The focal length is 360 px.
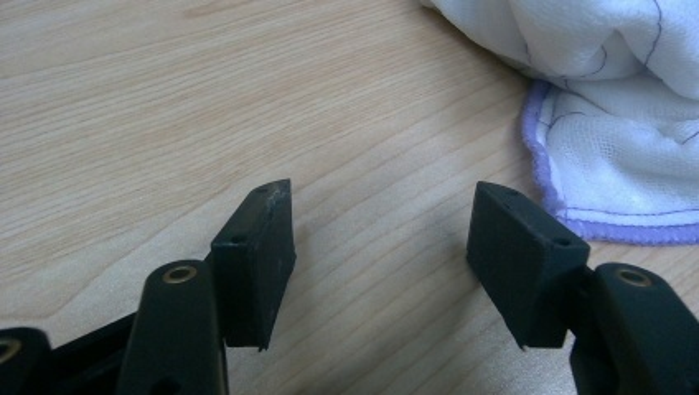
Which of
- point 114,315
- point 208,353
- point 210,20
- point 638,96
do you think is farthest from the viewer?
point 210,20

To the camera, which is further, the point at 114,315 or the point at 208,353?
the point at 114,315

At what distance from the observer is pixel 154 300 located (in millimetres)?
59

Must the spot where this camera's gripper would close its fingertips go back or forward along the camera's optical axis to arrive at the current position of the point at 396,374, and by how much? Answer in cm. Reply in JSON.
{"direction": "back", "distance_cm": 2.1}

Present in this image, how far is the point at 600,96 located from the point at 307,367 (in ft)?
0.44

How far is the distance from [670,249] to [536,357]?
0.06 meters

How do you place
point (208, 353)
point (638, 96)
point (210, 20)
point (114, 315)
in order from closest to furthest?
point (208, 353)
point (114, 315)
point (638, 96)
point (210, 20)

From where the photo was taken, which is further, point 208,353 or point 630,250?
point 630,250

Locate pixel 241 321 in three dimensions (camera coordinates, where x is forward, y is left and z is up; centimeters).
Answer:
(7.0, 2.1, -2.4)

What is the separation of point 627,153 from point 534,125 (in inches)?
1.22

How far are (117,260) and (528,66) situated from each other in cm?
15.5

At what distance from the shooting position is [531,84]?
5.47 inches

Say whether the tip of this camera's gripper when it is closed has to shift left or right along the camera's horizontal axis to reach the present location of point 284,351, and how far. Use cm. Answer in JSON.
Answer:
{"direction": "left", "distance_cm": 2.7}

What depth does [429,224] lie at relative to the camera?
0.367ft

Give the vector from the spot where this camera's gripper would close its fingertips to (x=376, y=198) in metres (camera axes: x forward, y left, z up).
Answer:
(0.002, 0.001, 0.007)

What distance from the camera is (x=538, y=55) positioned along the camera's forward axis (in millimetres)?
119

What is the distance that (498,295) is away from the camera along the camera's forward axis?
0.08 metres

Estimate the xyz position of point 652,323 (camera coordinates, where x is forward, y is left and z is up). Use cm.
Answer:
(5.4, -4.6, -1.9)

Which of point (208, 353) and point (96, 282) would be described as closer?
point (208, 353)

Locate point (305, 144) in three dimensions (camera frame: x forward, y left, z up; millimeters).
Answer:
(126, 15, 19)

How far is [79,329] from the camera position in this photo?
9.7cm

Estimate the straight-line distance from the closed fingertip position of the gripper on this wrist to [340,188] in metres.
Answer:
0.02

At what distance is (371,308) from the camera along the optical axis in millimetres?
100

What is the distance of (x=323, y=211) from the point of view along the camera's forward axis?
0.11 metres

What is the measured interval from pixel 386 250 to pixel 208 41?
0.12m

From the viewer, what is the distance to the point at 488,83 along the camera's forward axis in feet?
0.46

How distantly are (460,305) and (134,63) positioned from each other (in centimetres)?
15.2
